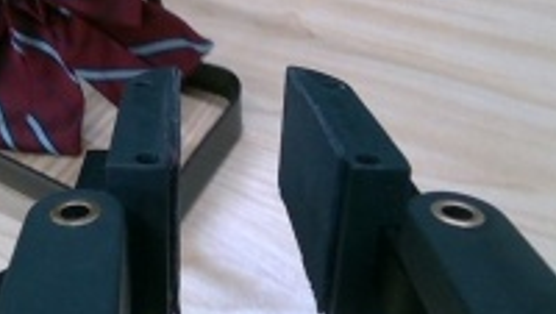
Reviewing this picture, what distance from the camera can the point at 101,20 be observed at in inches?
10.14

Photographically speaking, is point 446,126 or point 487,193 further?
point 446,126

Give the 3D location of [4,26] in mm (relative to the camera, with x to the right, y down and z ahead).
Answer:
(-135, -64, 277)

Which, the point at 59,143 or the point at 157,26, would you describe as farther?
the point at 59,143

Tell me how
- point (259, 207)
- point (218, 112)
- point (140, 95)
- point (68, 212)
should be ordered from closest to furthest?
point (68, 212) → point (140, 95) → point (259, 207) → point (218, 112)

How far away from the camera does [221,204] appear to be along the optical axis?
289 mm

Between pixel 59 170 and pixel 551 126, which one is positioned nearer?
pixel 59 170

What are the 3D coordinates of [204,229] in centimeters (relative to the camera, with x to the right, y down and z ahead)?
(-3.5, 3.3, 28.0)

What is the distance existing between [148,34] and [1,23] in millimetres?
78

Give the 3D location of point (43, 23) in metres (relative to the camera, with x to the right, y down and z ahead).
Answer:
(-0.112, -0.063, 0.271)

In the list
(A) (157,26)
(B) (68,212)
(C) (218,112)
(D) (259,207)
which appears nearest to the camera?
(B) (68,212)

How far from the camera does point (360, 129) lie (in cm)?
8.5

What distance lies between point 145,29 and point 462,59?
0.592ft

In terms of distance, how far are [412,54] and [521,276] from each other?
0.30 meters

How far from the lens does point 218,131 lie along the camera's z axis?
28.4cm

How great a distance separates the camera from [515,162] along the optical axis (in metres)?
0.30

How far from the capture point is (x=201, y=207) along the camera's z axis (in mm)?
288

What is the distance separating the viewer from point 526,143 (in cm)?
30.9

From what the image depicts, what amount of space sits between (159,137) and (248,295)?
0.626 feet

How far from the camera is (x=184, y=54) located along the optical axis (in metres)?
0.27

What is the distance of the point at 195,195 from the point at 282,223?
42mm

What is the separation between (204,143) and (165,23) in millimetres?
57

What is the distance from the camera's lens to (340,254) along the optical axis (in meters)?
0.08
